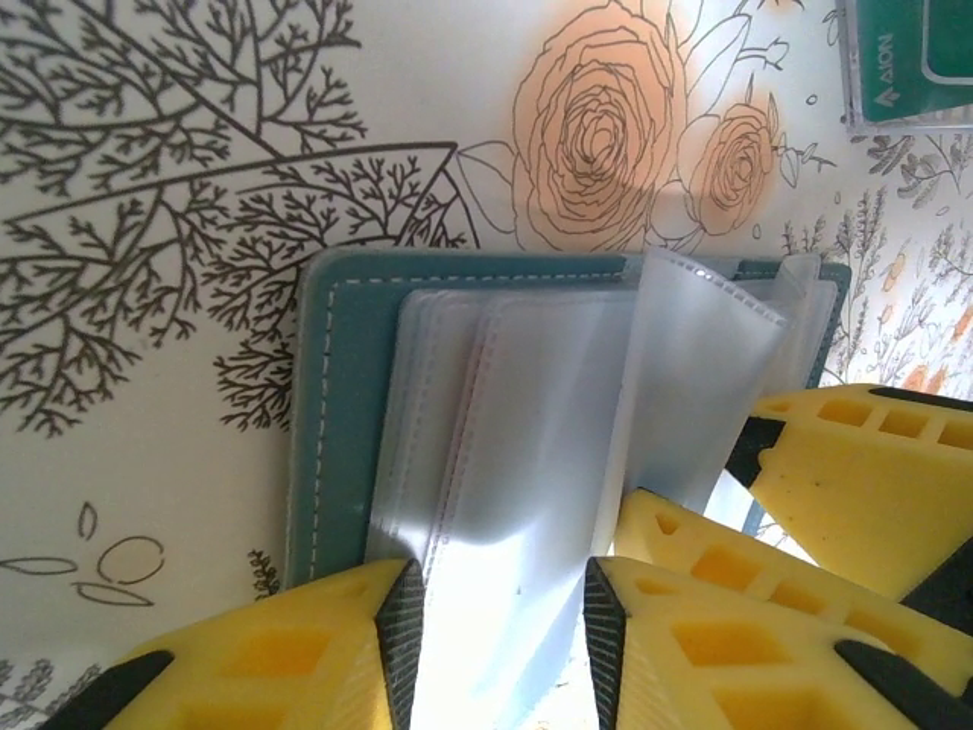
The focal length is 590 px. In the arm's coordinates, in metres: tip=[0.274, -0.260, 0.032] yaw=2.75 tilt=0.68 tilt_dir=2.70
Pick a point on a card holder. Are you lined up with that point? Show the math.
Card holder: at (342, 396)
Spot straight below the gripper: (482, 563)
Offset right in the picture ≈ -0.017 m
Offset up in the picture ≈ 0.036 m
Picture right, in the arm's axes = (cos(yaw), sin(yaw)) = (cos(2.75), sin(2.75)) = (-0.924, 0.382)
Picture up, in the arm's axes = (-sin(yaw), cos(yaw)) = (-0.382, -0.924)
Move = offset right * picture right + offset up * picture up = -0.017 * (-0.924, 0.382) + 0.036 * (-0.382, -0.924) = (0.002, -0.040) m
Target = tip + move = (0.274, -0.260) + (0.002, -0.040) = (0.276, -0.300) m
Length of the move = sqrt(0.002^2 + (-0.040)^2) = 0.040 m
Lined up (within 0.02 m)? 0.040 >= 0.02, so no
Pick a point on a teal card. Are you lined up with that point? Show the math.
Teal card: at (912, 63)
Spot straight below the gripper: (482, 563)
Offset right in the picture ≈ 0.117 m
Offset up in the picture ≈ 0.072 m
Picture right, in the arm's axes = (cos(yaw), sin(yaw)) = (cos(2.75), sin(2.75)) = (-0.924, 0.382)
Picture up, in the arm's axes = (-sin(yaw), cos(yaw)) = (-0.382, -0.924)
Move = offset right * picture right + offset up * picture up = 0.117 * (-0.924, 0.382) + 0.072 * (-0.382, -0.924) = (-0.136, -0.022) m
Target = tip + move = (0.274, -0.260) + (-0.136, -0.022) = (0.138, -0.282) m
Length of the move = sqrt((-0.136)^2 + (-0.022)^2) = 0.138 m
Lined up (within 0.02 m)? 0.138 >= 0.02, so no
